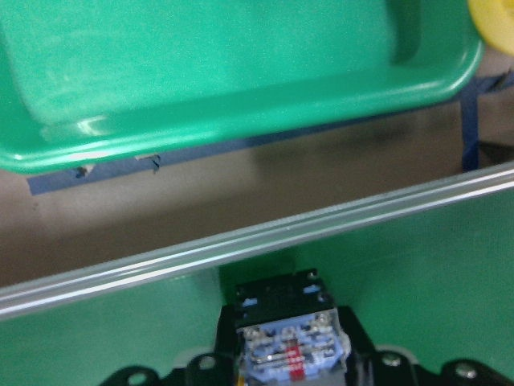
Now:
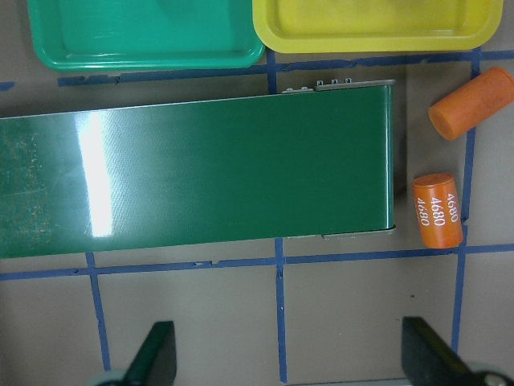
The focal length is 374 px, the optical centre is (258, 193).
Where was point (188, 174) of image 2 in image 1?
hidden
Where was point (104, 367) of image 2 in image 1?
out of view
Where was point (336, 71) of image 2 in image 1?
out of view
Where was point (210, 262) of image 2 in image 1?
out of view
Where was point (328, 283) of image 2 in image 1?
out of view
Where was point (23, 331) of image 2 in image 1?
out of view
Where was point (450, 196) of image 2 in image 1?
out of view
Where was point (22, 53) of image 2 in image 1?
out of view
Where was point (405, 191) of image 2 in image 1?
out of view
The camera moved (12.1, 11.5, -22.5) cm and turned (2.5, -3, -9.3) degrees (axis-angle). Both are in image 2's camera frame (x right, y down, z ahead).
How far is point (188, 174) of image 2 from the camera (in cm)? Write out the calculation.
Match in image 1: hidden, so can't triangulate
Depth ≈ 38.8 cm
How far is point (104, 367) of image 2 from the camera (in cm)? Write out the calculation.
Match in image 1: out of view, so can't triangulate
Depth ≈ 52.3 cm
